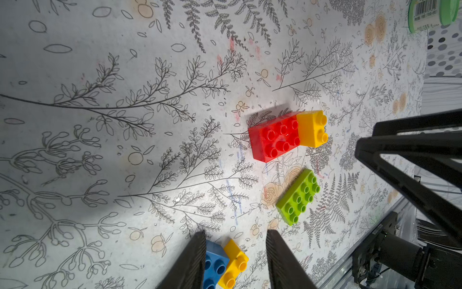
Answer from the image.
Distance from the claw tips to the lime-green studded brick at (291, 206) is estimated at 4.5 inches.
Distance from the claw tips to the small yellow brick at (236, 266) is estimated at 2.9 inches.
Distance from the claw tips to the blue brick at (217, 260) is estimated at 2.4 inches.
Distance from the claw tips to the red rectangular plastic brick at (275, 137) is estimated at 3.6 inches.
